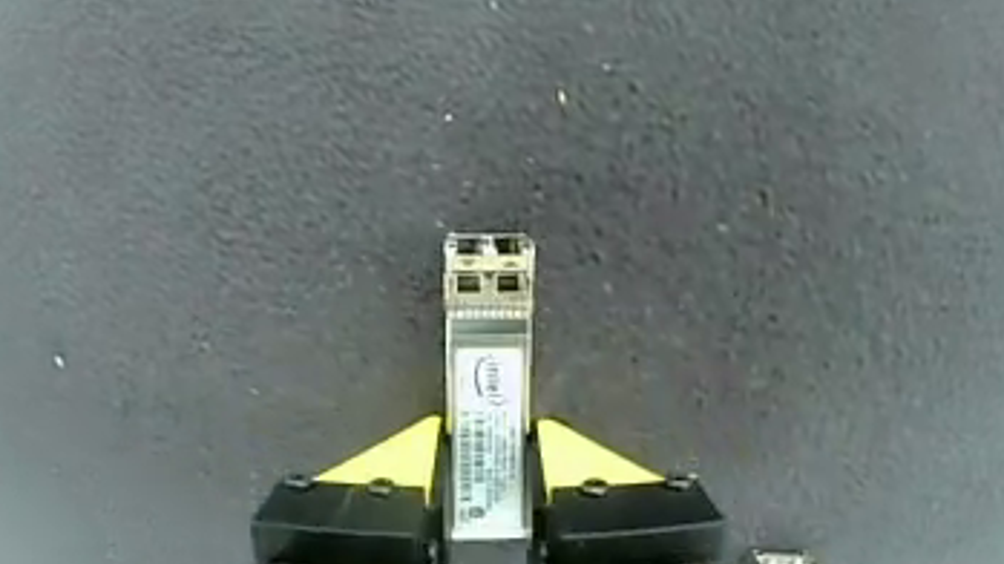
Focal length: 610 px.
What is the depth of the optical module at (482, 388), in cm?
10.6
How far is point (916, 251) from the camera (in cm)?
9.5
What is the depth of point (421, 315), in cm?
10.7
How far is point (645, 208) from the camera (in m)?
0.102
